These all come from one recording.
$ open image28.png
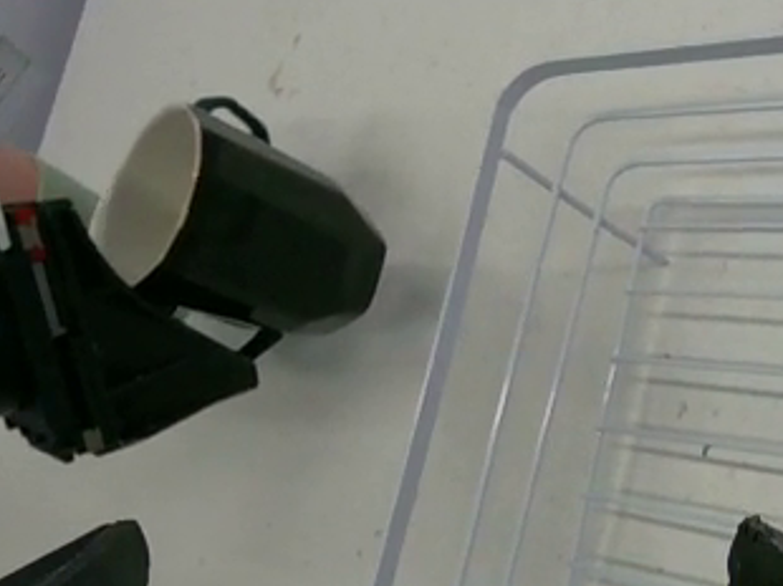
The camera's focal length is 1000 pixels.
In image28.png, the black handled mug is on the left.
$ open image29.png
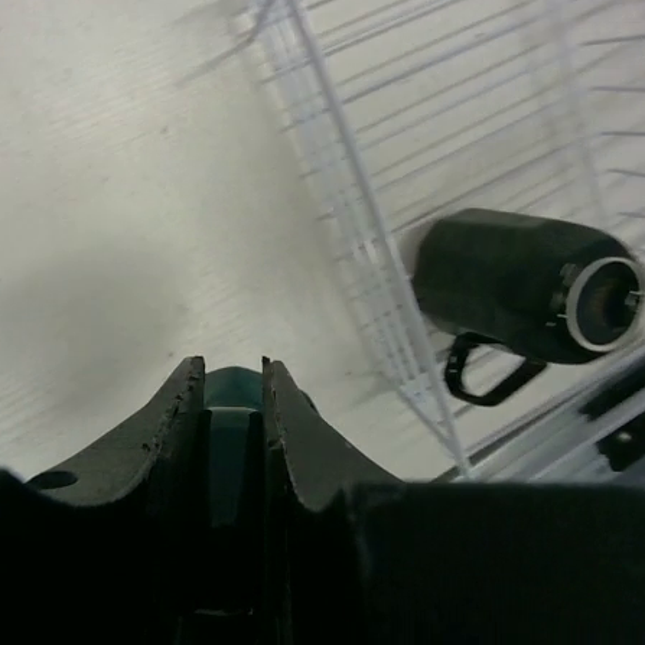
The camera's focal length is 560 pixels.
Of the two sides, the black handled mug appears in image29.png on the right.
